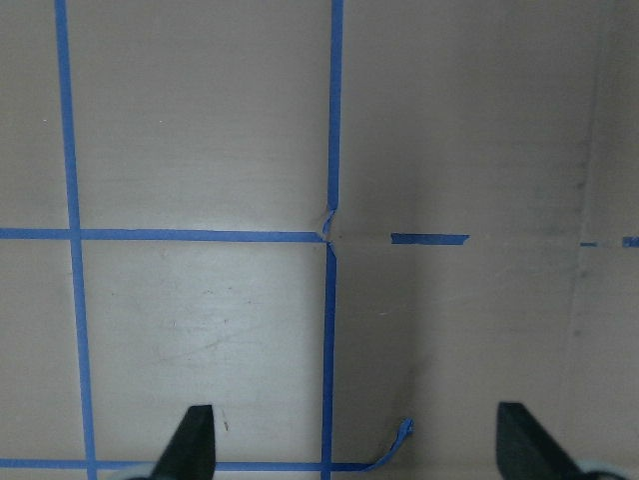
So how far is the surface at (212, 442) from the surface at (566, 334)? Measure in inches. Round it. Write numbers in words. -> Seventeen inches.
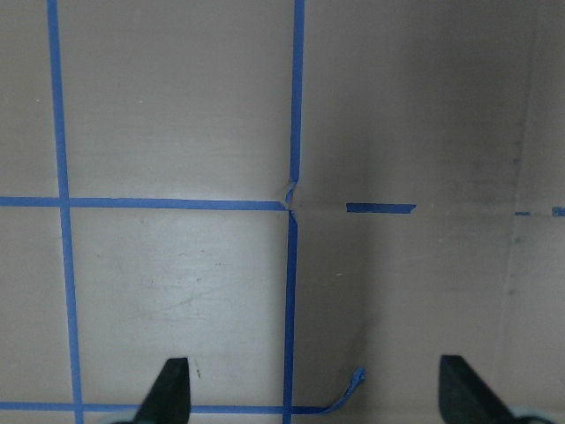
So how far is the surface at (49, 408) from the surface at (320, 273)? Measure in inches. Round it. Write numbers in words. -> Fourteen inches.
